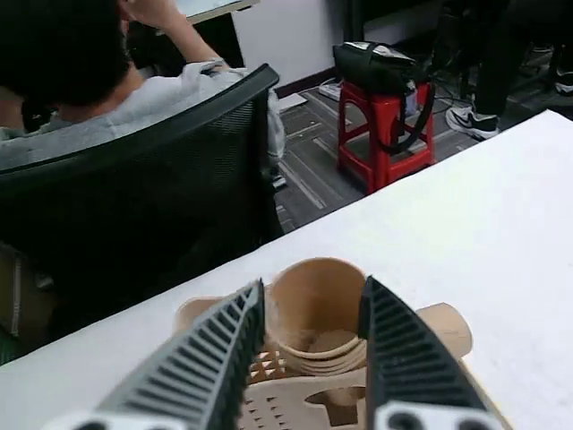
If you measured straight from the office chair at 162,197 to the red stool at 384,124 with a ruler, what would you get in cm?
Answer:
114.6
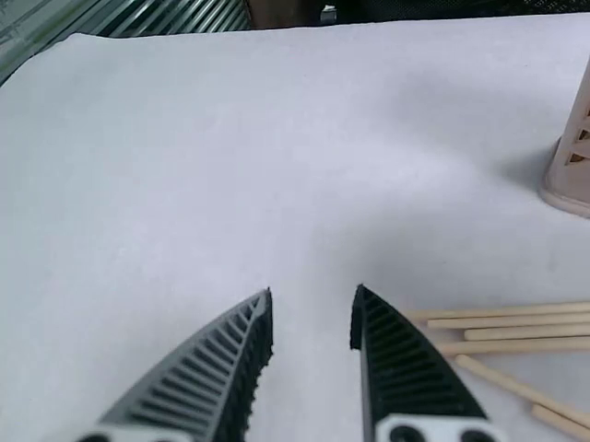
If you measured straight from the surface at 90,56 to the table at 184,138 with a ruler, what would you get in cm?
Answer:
24.2
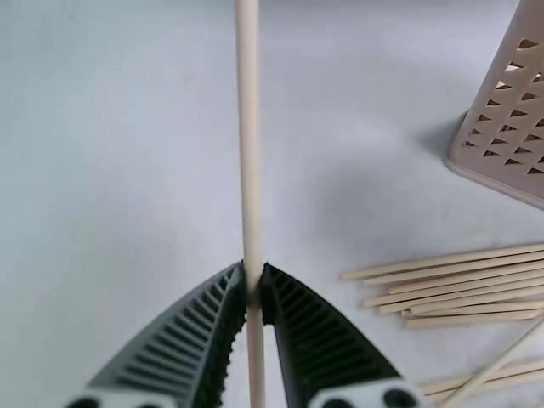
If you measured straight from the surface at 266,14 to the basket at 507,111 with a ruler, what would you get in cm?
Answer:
28.1
